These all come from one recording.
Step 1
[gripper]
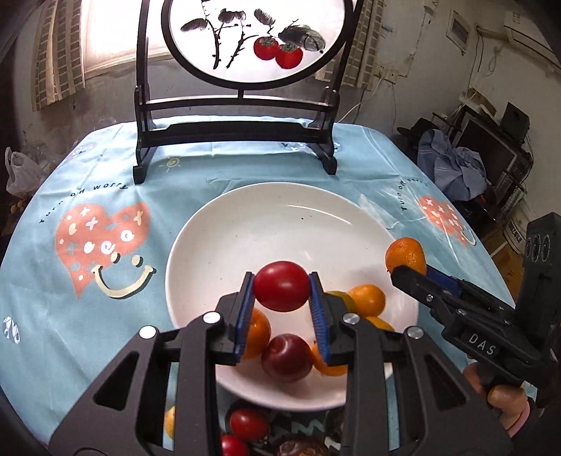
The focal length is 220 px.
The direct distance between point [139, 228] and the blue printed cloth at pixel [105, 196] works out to 100 millimeters.
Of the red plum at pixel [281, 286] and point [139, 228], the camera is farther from point [139, 228].
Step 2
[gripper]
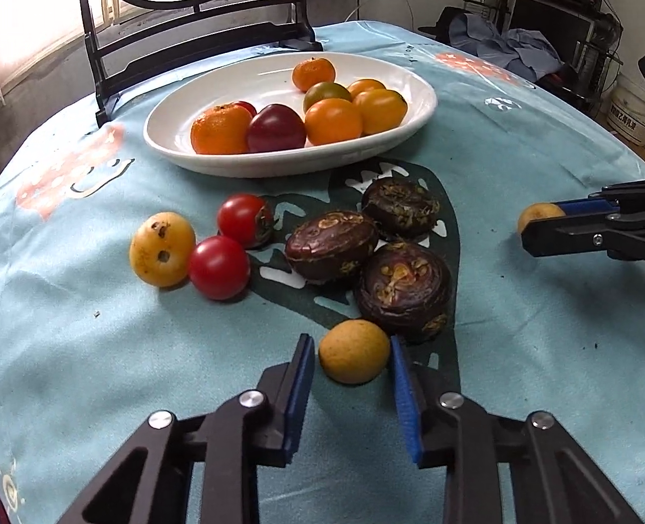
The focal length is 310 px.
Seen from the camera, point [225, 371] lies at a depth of 122 millimeters.
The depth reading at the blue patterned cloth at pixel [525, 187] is 191 millimeters.
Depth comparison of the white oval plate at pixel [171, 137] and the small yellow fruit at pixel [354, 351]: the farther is the white oval plate.
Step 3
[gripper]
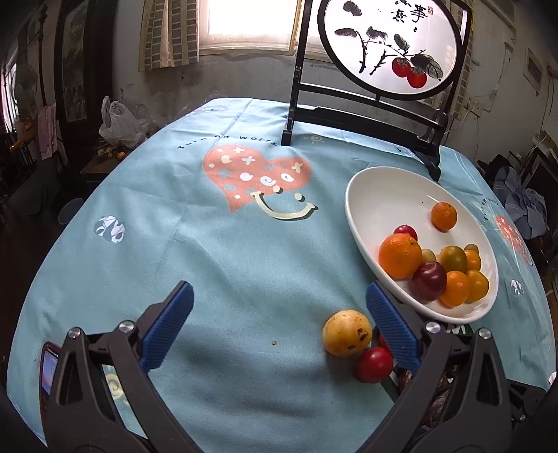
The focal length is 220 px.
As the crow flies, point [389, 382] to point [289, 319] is 109 millimeters.
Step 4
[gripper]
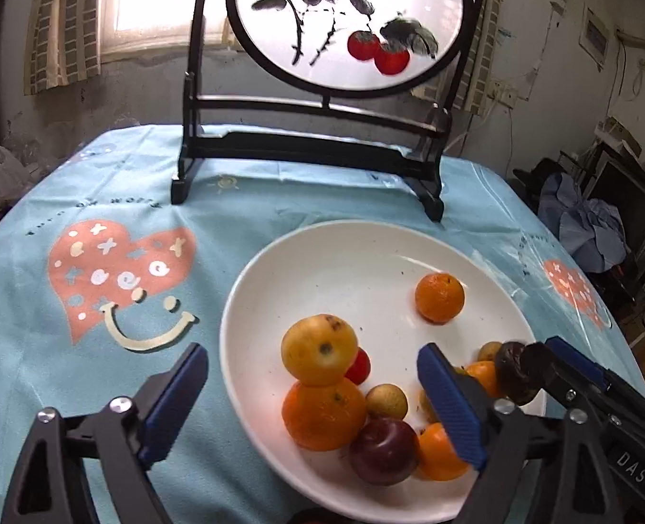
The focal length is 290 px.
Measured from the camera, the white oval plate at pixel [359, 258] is 274 millimeters away.
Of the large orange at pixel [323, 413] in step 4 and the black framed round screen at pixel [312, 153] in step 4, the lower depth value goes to the large orange.
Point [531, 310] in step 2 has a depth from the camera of 132 millimeters.
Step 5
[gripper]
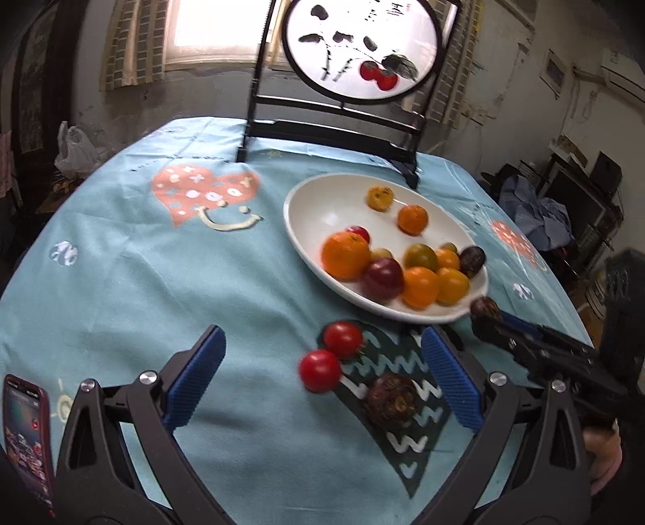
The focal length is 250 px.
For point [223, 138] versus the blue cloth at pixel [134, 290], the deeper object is point [223, 138].
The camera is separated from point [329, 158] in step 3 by 340 millimeters.
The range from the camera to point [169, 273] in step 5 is 196 millimeters.
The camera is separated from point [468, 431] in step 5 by 146 millimeters.
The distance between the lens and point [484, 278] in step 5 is 246 millimeters.
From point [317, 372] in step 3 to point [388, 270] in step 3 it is 114 millimeters.
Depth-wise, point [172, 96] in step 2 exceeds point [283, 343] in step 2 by 120 millimeters.
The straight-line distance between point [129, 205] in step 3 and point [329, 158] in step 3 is 308 millimeters.
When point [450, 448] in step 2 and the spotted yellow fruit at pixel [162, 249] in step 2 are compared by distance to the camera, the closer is point [450, 448] in step 2.
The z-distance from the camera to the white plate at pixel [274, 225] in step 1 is 265 millimeters.
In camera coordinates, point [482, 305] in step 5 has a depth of 165 millimeters.
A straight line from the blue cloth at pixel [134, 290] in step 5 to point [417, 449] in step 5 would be 268 millimeters long.
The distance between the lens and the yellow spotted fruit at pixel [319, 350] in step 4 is 133 millimeters.
